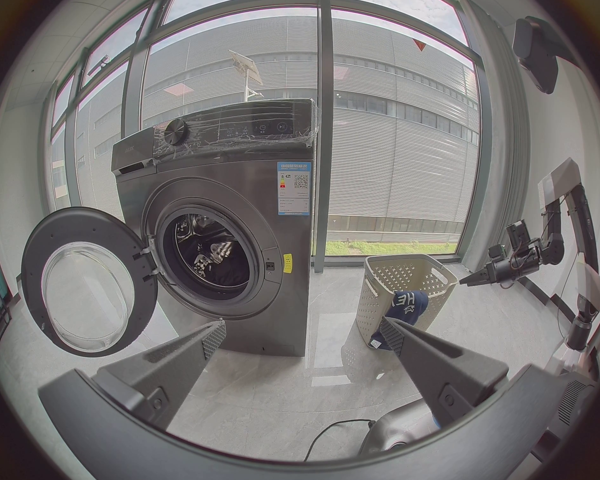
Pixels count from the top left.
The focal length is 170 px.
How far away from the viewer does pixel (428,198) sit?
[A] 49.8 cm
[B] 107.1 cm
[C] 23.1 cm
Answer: B
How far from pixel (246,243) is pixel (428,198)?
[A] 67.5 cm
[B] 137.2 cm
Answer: B
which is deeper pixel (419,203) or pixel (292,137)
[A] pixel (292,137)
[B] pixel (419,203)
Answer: B
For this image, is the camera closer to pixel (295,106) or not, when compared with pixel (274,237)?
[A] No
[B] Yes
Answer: B
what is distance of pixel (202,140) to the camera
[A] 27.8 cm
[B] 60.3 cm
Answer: A
